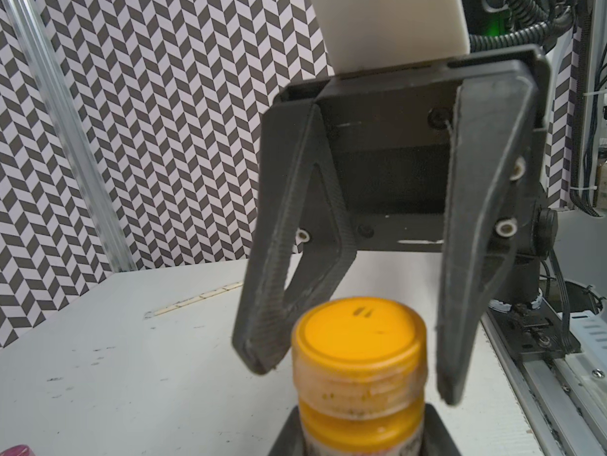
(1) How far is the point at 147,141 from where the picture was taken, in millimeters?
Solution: 702 mm.
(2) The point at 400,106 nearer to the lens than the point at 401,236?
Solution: Yep.
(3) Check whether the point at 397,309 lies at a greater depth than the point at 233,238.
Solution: Nope.
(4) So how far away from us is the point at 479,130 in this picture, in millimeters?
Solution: 83 mm.
